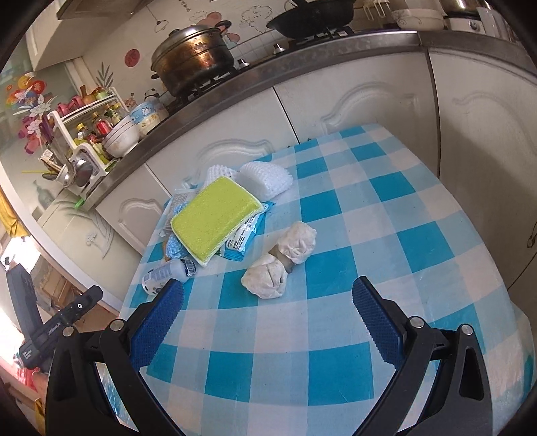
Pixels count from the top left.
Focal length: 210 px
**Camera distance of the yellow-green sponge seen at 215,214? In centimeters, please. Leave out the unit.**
30

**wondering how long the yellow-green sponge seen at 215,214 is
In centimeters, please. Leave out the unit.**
12

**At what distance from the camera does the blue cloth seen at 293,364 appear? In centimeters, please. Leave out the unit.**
16

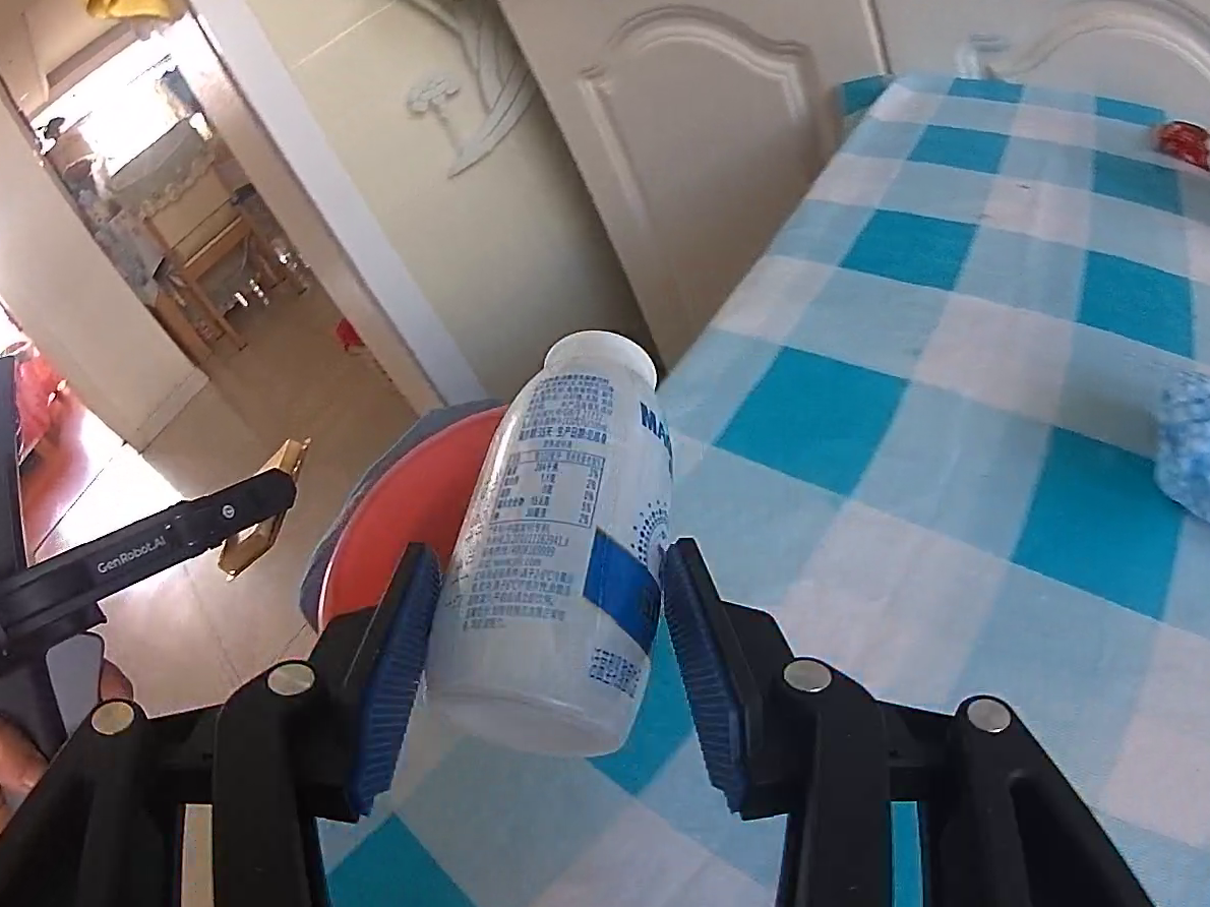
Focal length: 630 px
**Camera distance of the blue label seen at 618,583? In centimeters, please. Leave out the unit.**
10

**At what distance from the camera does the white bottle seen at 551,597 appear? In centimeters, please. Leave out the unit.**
10

